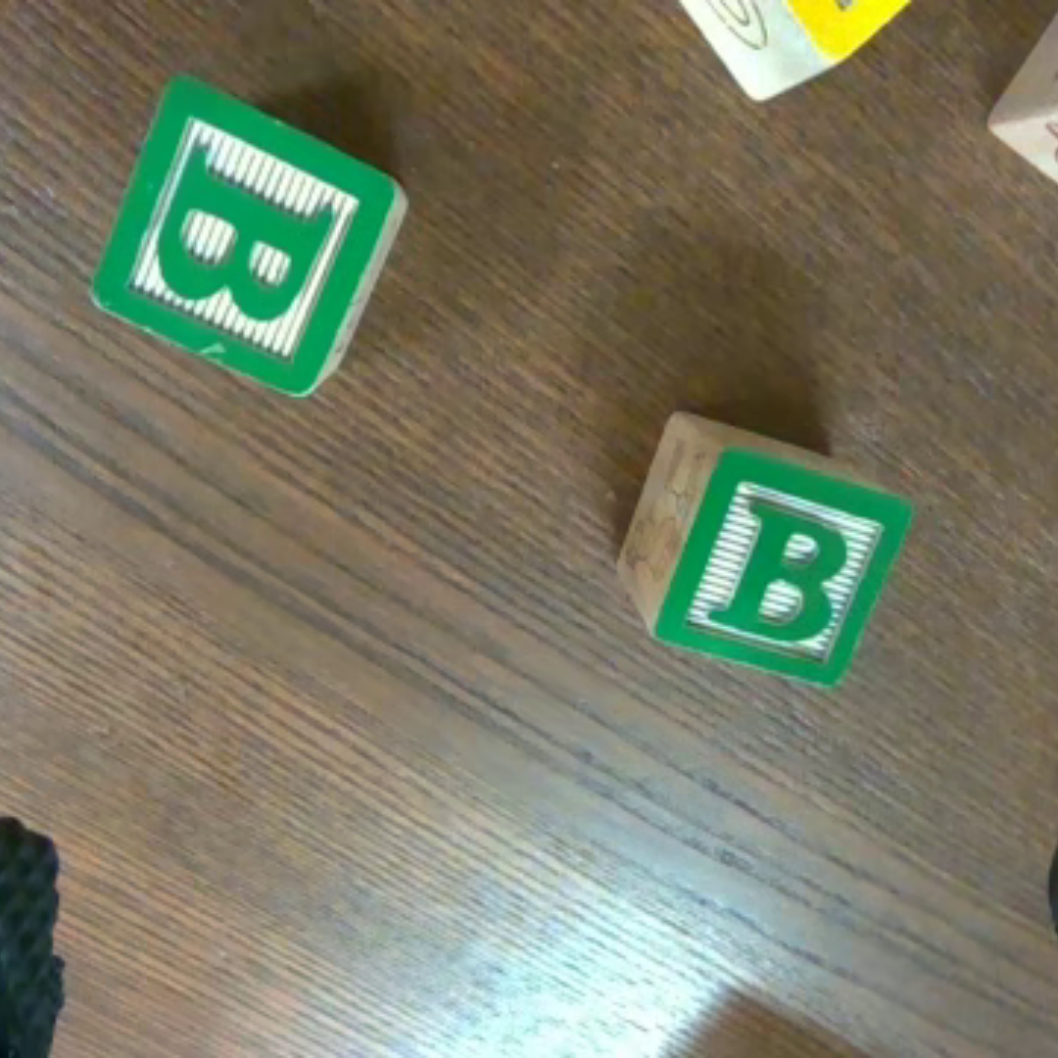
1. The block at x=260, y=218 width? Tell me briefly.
Something like 3.1 centimeters.
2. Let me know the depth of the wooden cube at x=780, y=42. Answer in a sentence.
The camera is 12.6 centimeters from the wooden cube at x=780, y=42.
